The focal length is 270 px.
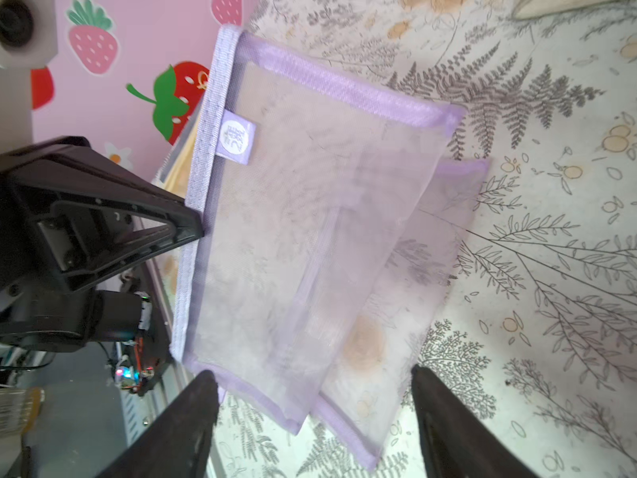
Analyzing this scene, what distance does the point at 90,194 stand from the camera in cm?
11.5

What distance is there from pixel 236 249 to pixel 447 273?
147 millimetres

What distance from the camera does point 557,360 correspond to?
15.3 centimetres

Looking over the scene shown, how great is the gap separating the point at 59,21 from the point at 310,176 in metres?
0.55

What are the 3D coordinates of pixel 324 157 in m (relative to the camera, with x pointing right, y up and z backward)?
(0.003, 0.037, -0.131)

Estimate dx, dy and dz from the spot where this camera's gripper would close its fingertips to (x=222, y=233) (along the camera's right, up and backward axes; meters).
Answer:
(-0.050, 0.052, -0.044)

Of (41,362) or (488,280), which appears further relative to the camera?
(41,362)

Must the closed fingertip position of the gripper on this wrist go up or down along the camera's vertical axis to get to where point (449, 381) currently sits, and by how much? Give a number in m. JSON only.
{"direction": "down", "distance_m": 0.037}

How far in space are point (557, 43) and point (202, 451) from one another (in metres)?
0.30

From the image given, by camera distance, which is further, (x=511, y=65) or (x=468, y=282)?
(x=511, y=65)

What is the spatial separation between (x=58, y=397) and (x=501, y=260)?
28.86 inches

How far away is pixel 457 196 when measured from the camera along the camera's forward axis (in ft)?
0.67

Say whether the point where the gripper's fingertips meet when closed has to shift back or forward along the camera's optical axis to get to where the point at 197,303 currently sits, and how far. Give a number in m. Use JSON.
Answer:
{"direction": "forward", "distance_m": 0.059}

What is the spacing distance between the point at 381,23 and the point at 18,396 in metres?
0.86

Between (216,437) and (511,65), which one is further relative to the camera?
(216,437)

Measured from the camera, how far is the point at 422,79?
0.25m

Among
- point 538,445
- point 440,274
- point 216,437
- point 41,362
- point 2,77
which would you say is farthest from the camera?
point 41,362

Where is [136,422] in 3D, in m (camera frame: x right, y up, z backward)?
(-0.231, -0.217, -0.340)

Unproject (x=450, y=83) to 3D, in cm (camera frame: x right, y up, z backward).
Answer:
(11.4, 12.5, -23.1)

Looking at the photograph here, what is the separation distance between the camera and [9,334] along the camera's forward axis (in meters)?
0.27

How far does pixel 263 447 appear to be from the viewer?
0.24 m

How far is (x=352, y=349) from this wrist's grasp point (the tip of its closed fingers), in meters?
0.13

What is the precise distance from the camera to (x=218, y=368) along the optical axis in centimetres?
16.7

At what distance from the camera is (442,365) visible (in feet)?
0.59

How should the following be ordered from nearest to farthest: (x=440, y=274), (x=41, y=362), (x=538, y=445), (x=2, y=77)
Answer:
1. (x=2, y=77)
2. (x=538, y=445)
3. (x=440, y=274)
4. (x=41, y=362)

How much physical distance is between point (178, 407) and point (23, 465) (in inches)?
28.83

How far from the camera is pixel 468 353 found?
0.17m
